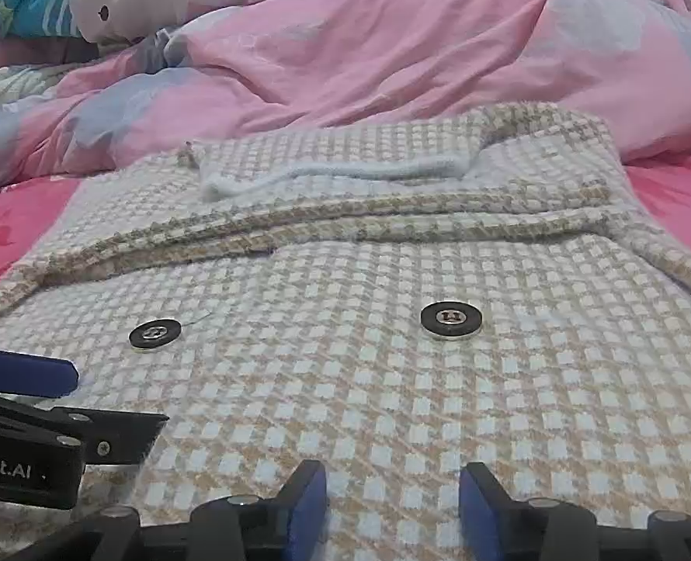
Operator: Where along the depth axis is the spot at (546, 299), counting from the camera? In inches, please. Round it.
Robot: 11 inches.
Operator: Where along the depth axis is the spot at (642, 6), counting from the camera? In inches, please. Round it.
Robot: 20 inches.
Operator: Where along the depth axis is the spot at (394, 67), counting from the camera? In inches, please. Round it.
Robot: 21 inches.
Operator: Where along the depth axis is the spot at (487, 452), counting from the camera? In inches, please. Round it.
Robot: 7 inches.
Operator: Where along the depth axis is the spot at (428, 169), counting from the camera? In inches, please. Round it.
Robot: 16 inches.
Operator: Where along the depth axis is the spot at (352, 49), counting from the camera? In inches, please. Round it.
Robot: 23 inches.
